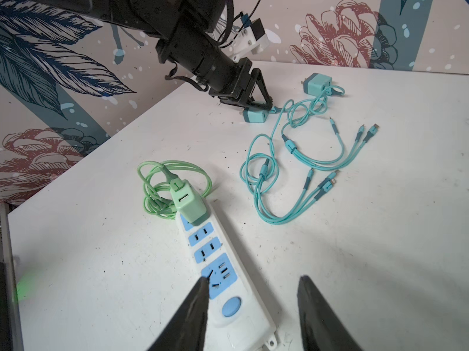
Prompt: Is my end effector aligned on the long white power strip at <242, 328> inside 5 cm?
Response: no

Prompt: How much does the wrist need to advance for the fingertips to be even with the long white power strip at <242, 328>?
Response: 4.0 cm

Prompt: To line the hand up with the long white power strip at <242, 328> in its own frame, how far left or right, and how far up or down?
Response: 1.0 cm to the left; 11.4 cm down

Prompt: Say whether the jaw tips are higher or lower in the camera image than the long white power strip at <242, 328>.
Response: higher

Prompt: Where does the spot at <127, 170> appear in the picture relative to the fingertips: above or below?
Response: above

